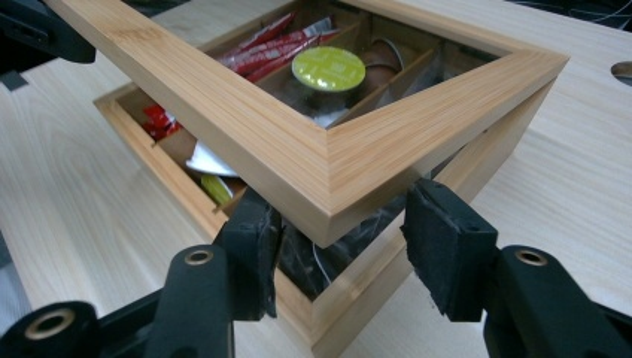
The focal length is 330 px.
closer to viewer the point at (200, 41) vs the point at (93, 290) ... the point at (93, 290)
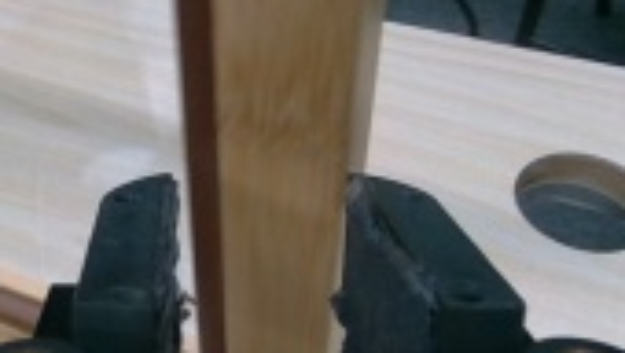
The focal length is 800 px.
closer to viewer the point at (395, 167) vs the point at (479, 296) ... the point at (479, 296)
